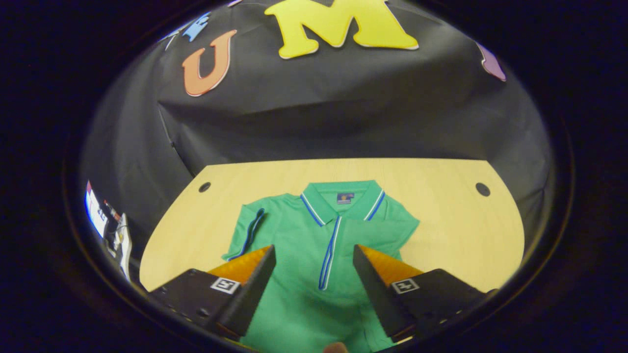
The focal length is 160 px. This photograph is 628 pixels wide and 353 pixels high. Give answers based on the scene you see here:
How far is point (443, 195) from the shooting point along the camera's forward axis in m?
0.265

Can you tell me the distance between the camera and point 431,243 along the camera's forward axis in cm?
19.6

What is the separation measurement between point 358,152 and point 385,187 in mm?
180

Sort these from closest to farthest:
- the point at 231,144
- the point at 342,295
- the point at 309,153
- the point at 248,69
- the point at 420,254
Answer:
1. the point at 342,295
2. the point at 420,254
3. the point at 248,69
4. the point at 309,153
5. the point at 231,144

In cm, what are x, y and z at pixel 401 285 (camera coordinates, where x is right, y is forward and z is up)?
(5.0, 6.1, -6.8)

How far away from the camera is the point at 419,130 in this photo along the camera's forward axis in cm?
33.7

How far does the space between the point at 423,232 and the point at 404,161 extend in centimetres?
23.7

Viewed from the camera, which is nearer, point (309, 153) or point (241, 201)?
point (241, 201)

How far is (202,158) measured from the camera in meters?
0.645

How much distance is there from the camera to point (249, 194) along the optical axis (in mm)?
374

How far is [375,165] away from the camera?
0.387 meters

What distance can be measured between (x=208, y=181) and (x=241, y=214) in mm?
271

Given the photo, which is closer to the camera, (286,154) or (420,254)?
(420,254)

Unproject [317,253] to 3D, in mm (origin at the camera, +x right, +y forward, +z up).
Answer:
(4, 227, -132)

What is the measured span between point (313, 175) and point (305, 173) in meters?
0.023

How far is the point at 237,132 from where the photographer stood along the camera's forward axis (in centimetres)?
50.2

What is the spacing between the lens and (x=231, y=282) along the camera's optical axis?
6.5 cm

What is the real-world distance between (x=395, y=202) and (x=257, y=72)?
1.661 ft

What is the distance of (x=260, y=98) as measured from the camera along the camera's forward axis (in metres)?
0.380

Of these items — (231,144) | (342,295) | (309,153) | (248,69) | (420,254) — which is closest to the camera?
(342,295)

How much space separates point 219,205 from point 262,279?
341mm

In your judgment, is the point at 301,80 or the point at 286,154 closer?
the point at 301,80

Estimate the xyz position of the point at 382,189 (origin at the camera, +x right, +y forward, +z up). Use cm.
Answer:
(14.1, 31.0, -2.2)
